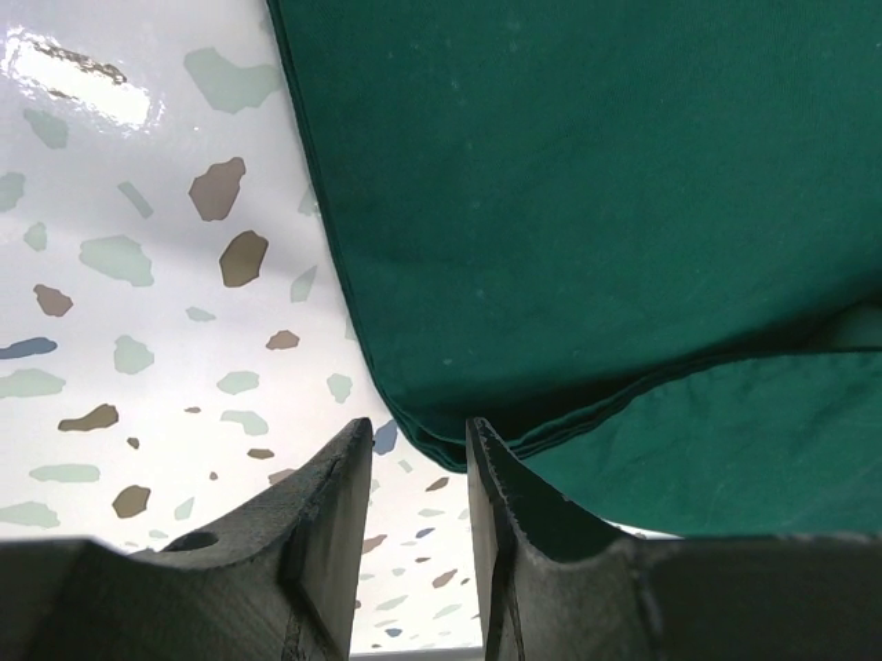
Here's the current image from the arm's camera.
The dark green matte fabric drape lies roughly 10 centimeters from the fingertips.
